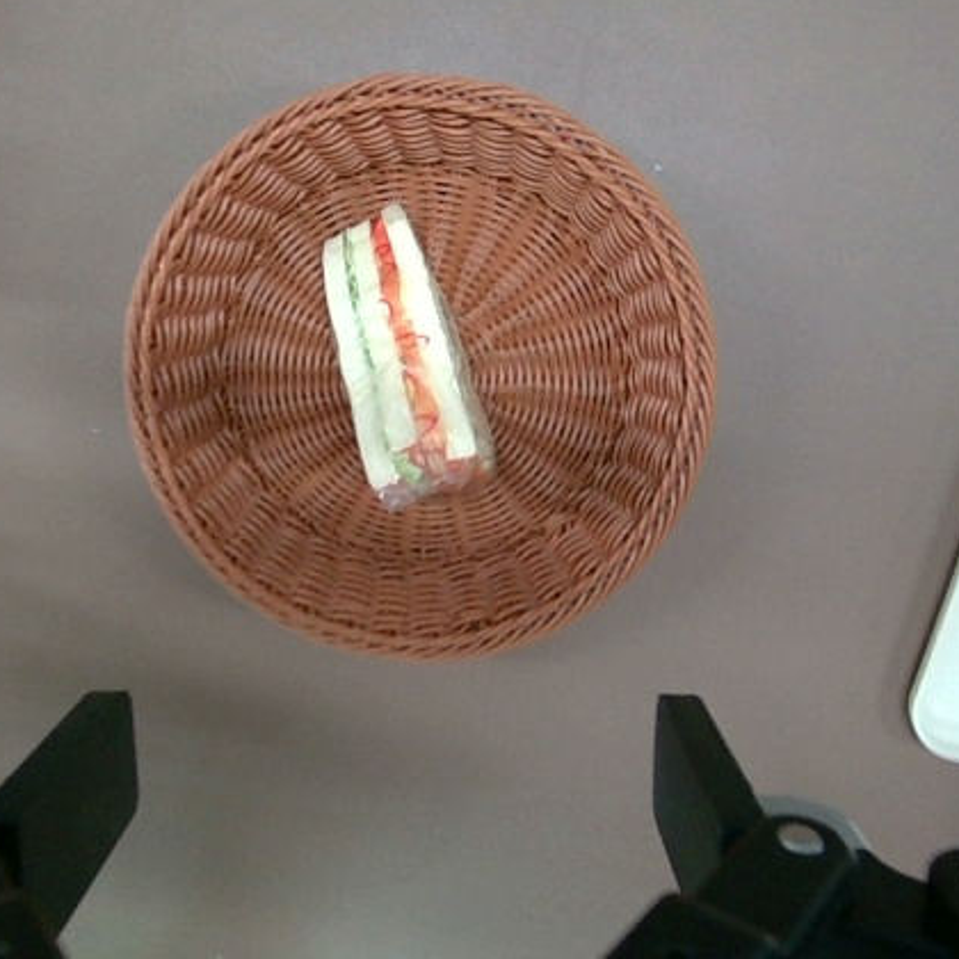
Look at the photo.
Where's the sandwich relative to the claw, left or right?
Answer: For the sandwich, it's left.
Does the round reddish-brown wicker basket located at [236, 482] lie left or right of the jaws?
Answer: My answer: left.
If the hand keeps moving straight where it points, how far until the fingertips are level with the round reddish-brown wicker basket?
Answer: 31.9 centimetres ahead.
Along the line the hand is pointing, how far ahead of the fingertips does the sandwich lie?
Answer: It's 23.5 centimetres.
What up/down adjustment of the end effector, in its own frame, centers it on the sandwich?
Answer: 4.0 centimetres up.
